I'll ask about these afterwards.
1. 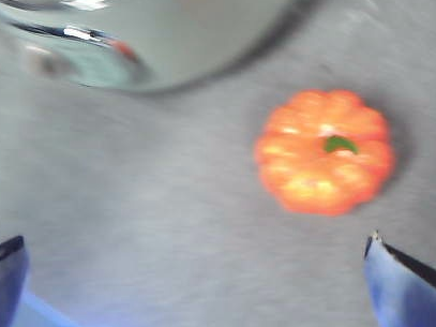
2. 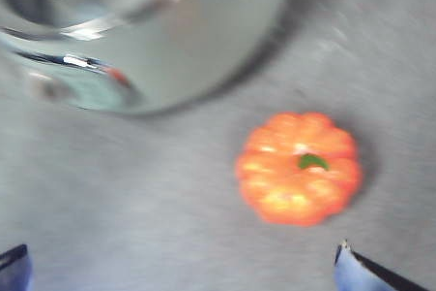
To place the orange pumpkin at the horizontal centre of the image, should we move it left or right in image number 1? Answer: left
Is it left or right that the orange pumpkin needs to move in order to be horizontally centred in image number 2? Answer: left
